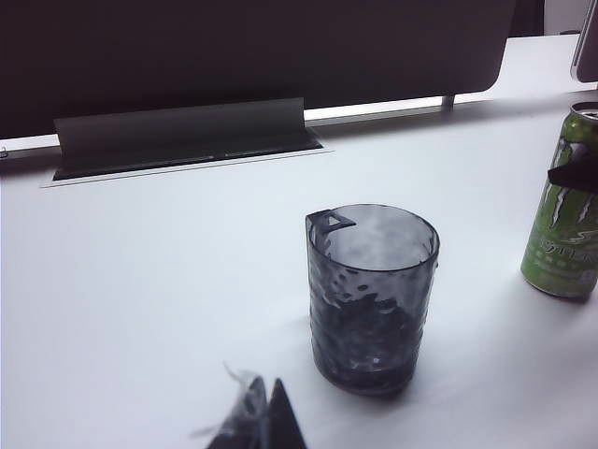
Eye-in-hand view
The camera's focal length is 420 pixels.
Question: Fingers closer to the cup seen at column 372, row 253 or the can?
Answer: the cup

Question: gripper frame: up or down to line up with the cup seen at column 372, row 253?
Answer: down

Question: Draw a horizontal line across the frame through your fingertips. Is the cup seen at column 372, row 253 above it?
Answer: yes

